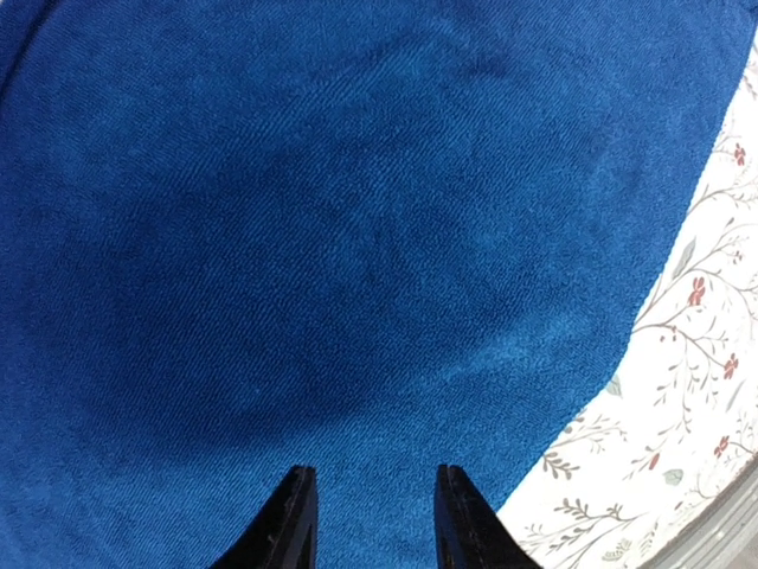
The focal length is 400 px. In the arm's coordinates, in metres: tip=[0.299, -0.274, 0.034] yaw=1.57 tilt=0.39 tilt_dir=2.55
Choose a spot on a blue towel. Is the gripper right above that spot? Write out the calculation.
Blue towel: at (348, 237)
Where the gripper would land: (355, 431)
Gap right in the picture ≈ -0.002 m
Gap up in the picture ≈ 0.061 m
Picture right, in the arm's axes = (cos(yaw), sin(yaw)) = (cos(1.57), sin(1.57)) = (0.001, 1.000)
Picture up, in the arm's axes = (-sin(yaw), cos(yaw)) = (-1.000, 0.001)
Move = gap right × picture right + gap up × picture up = -0.002 × (0.001, 1.000) + 0.061 × (-1.000, 0.001) = (-0.061, -0.002) m
Goal = tip + move = (0.299, -0.274) + (-0.061, -0.002) = (0.238, -0.276) m
Distance to move = √((-0.061)² + (-0.002)²) = 0.061 m
Lined up (within 0.02 m)? 0.061 ≥ 0.02, so no
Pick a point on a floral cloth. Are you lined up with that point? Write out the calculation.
Floral cloth: at (665, 439)
Where the gripper would land: (355, 431)
Gap right in the picture ≈ 0.162 m
Gap up in the picture ≈ -0.040 m
Picture right, in the arm's axes = (cos(yaw), sin(yaw)) = (cos(1.57), sin(1.57)) = (0.001, 1.000)
Picture up, in the arm's axes = (-sin(yaw), cos(yaw)) = (-1.000, 0.001)
Move = gap right × picture right + gap up × picture up = 0.162 × (0.001, 1.000) + (-0.040) × (-1.000, 0.001) = (0.040, 0.162) m
Goal = tip + move = (0.299, -0.274) + (0.040, 0.162) = (0.339, -0.112) m
Distance to move = √(0.040² + 0.162²) = 0.167 m
Lined up (within 0.02 m)? 0.167 ≥ 0.02, so no
